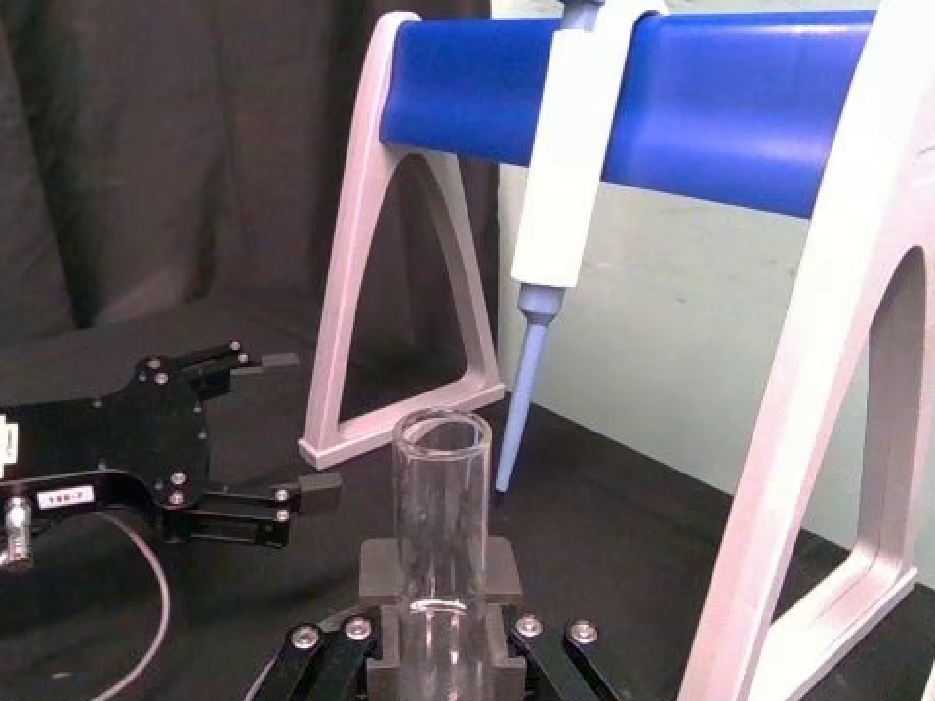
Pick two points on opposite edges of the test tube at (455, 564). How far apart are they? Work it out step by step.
Actual size ≈ 1.6 cm
Endpoints: (401, 564), (485, 564)
Apparent size = 485 - 401 = 84 px
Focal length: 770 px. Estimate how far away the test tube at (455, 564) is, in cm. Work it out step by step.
Distance = focal length * actual size / apparent size = 770 * 1.6 / 84 = 14.7 cm
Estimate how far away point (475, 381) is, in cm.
59.7
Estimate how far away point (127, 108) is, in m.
0.71
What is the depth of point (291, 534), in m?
0.45
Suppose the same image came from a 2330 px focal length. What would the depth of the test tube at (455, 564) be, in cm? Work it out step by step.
Distance = focal length * actual size / apparent size = 2330 * 1.6 / 84 = 44.4 cm
